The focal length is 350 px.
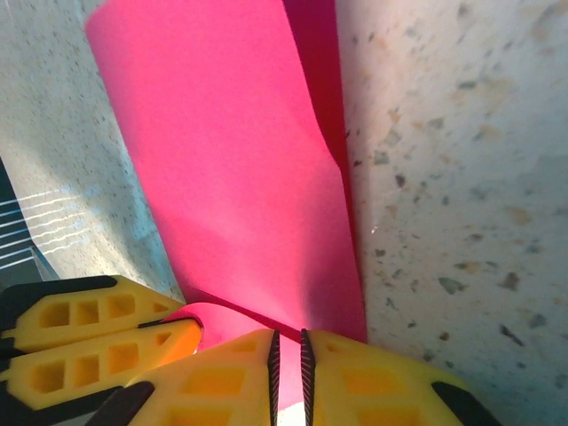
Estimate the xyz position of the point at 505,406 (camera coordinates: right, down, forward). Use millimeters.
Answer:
(41, 35, 63)

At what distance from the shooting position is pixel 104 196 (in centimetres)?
19.8

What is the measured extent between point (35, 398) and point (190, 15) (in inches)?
4.86

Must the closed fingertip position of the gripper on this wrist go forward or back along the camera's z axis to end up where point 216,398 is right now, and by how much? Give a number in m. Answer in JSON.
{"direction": "back", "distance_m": 0.035}

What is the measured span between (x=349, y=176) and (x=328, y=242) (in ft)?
0.057

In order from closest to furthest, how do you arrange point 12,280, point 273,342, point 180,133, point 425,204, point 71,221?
point 425,204
point 273,342
point 180,133
point 71,221
point 12,280

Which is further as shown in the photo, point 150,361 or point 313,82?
point 150,361

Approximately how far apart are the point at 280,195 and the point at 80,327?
3.84 inches

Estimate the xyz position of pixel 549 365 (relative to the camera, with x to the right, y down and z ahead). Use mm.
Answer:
(43, 24, 56)

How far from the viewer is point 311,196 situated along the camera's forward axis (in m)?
0.080

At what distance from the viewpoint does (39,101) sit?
235 mm

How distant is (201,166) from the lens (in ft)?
0.354

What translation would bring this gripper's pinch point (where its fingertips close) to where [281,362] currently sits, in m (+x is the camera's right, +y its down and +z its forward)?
(-0.003, 0.013, 0.021)

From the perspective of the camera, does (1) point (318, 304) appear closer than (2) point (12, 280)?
Yes

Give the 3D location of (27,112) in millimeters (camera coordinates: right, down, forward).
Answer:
(-203, -82, 271)

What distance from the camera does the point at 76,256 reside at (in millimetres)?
323

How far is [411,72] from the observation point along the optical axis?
5.6 centimetres

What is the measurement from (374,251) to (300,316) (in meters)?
0.036

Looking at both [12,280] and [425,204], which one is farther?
[12,280]

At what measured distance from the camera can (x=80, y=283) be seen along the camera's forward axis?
14.0cm

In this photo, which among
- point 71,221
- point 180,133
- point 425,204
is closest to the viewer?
point 425,204

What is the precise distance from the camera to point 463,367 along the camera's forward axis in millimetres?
67

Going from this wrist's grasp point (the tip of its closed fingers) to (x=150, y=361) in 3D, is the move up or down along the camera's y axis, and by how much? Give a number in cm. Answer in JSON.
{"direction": "down", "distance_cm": 1.9}

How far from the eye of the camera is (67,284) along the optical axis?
0.138 metres

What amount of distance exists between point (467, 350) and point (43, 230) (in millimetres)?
495

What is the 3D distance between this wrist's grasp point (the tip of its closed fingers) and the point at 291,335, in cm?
1.3

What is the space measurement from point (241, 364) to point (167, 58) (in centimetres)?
7.9
